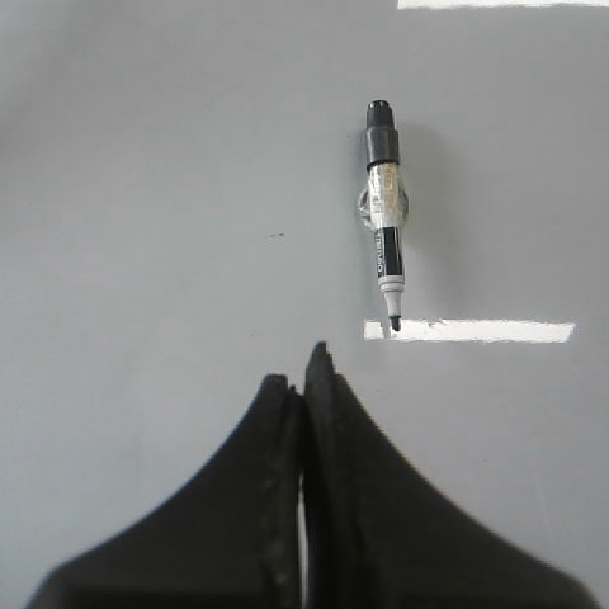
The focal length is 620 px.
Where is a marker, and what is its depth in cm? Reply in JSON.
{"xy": [386, 190], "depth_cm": 35.3}
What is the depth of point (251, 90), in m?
0.390
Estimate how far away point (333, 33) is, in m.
0.396
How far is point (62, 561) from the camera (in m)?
0.338
